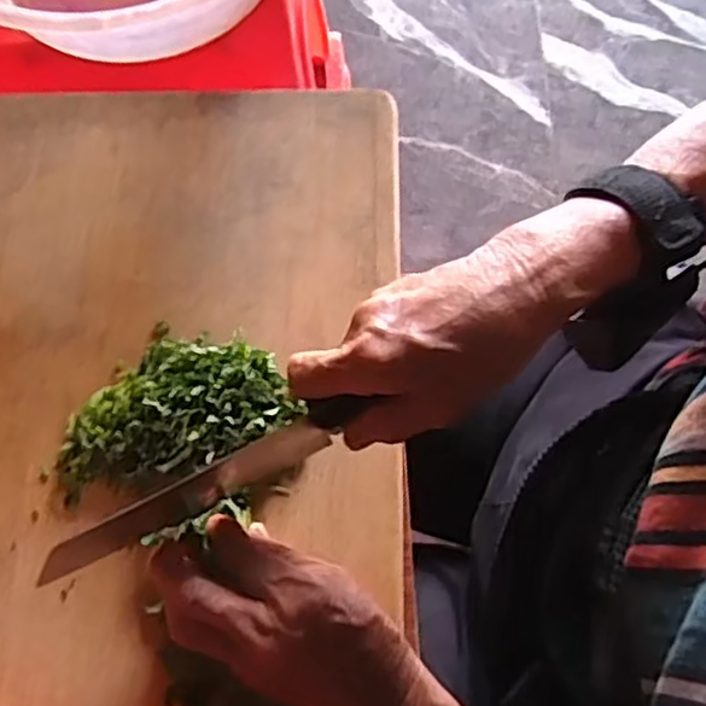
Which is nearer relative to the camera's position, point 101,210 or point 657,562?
point 657,562

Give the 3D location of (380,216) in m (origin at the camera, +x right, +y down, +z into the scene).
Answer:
(0.016, -0.086, 0.478)

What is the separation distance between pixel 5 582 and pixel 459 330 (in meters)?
0.290

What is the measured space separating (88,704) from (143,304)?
220 mm

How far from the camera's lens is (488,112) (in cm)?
109.0

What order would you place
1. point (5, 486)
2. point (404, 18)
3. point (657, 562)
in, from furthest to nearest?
point (404, 18) → point (5, 486) → point (657, 562)

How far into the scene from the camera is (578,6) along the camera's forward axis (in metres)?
1.179

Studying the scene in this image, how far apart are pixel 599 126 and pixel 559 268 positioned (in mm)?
838

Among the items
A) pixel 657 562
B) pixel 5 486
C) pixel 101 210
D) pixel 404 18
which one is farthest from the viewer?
pixel 404 18

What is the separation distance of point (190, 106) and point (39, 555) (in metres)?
0.296

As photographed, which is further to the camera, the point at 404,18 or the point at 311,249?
the point at 404,18

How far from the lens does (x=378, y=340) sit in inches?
13.15

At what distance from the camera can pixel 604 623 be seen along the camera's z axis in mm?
332

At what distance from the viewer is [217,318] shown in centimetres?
46.3

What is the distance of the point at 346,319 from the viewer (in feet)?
1.485

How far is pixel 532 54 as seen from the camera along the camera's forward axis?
3.700ft

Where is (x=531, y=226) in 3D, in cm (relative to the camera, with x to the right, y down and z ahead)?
(8.2, -6.0, 35.8)

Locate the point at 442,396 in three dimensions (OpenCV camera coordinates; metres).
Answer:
(0.039, 0.018, 0.344)

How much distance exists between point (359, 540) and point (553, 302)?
18.0cm

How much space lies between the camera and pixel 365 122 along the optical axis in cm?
49.8

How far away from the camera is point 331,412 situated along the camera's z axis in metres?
0.360

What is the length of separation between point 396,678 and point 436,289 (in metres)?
0.184
